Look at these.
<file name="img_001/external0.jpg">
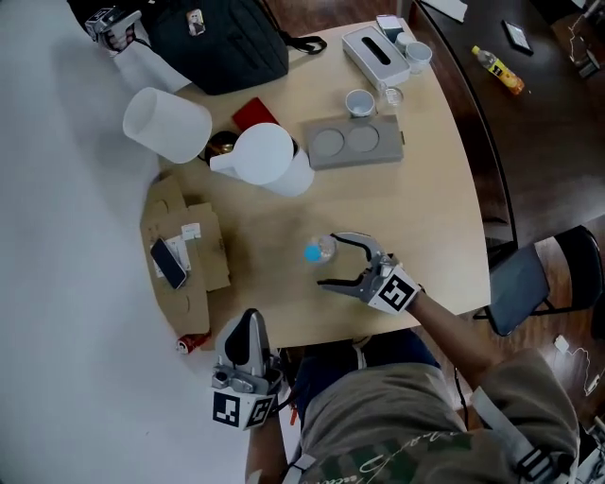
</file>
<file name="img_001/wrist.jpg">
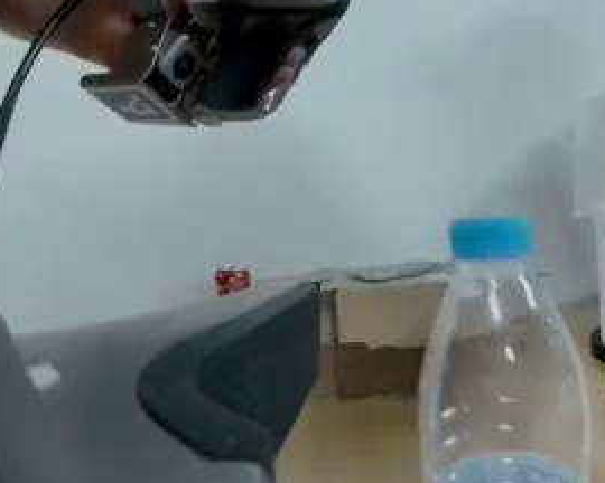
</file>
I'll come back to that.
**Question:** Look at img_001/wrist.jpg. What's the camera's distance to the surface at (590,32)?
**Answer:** about 0.589 m

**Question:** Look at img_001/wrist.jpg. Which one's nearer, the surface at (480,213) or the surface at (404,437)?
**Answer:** the surface at (404,437)

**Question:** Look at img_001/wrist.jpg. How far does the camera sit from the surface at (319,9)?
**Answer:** about 0.192 m

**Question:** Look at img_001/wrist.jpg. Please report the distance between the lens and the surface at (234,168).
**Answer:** about 0.665 m

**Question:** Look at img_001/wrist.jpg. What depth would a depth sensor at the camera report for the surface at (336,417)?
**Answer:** about 0.389 m

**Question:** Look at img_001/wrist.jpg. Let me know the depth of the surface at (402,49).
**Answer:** about 0.632 m

